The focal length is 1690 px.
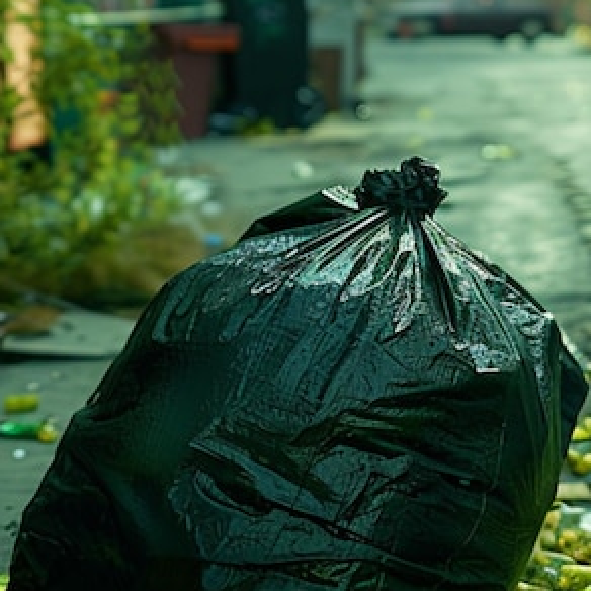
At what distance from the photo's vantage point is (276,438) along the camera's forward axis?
7.58ft

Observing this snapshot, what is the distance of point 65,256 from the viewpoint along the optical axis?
577cm

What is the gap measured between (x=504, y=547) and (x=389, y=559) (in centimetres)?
23

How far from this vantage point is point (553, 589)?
9.64 feet

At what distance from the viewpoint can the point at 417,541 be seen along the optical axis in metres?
2.32

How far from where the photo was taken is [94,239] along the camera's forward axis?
233 inches

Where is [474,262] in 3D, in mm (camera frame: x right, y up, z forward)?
(285, 53, 2680)

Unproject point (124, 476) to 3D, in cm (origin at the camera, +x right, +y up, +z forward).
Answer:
(-24, -25, 238)

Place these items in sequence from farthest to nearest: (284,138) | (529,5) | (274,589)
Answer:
(529,5) > (284,138) > (274,589)

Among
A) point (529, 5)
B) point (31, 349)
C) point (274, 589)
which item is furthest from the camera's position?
point (529, 5)

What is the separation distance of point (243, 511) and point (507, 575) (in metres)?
0.43

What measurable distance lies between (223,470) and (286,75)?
1029 centimetres

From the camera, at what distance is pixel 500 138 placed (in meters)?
11.8

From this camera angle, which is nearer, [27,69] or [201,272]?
[201,272]

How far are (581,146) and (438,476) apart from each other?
29.2ft

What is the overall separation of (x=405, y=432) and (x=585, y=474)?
5.08 feet

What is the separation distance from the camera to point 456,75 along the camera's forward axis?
20625 mm

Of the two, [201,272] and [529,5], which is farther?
[529,5]

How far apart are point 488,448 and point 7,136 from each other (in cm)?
355

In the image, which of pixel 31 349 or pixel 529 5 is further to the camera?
pixel 529 5

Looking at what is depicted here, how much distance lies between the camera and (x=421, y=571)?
2325mm

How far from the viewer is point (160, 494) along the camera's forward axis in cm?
234

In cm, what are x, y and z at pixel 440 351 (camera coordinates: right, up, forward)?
(20, -8, 237)
